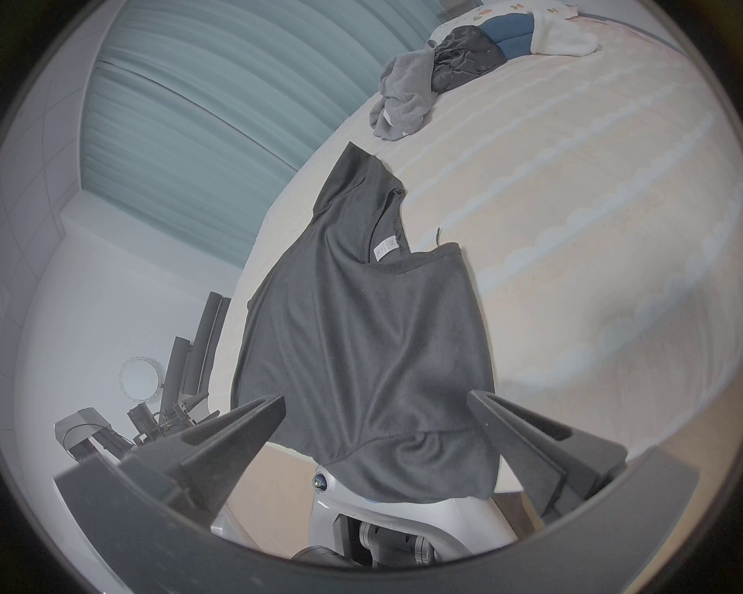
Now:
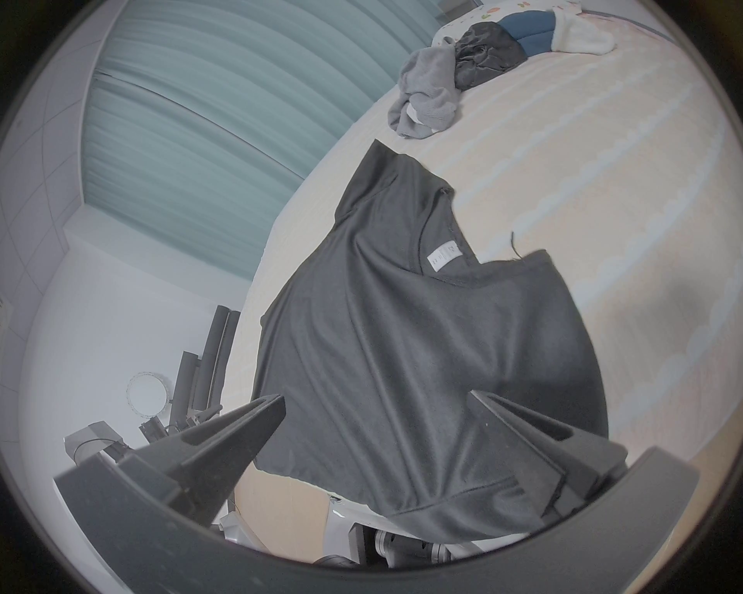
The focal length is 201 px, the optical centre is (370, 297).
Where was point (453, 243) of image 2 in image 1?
[393, 237]
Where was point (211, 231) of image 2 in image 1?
[206, 217]
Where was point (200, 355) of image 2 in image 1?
[191, 340]
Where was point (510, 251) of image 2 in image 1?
[434, 244]
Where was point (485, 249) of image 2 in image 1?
[417, 242]
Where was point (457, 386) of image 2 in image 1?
[377, 354]
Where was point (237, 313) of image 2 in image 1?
[228, 300]
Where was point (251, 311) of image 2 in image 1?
[240, 297]
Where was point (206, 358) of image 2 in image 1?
[197, 343]
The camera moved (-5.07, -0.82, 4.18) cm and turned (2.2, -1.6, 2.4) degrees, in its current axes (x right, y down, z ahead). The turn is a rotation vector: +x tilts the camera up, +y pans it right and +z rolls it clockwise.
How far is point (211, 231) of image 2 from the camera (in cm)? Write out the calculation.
In image 1: (206, 217)
Lens distortion: too large to triangulate
Depth ≈ 177.8 cm
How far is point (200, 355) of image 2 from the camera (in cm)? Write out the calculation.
In image 1: (191, 340)
Lens distortion: too large to triangulate
Depth ≈ 169.4 cm
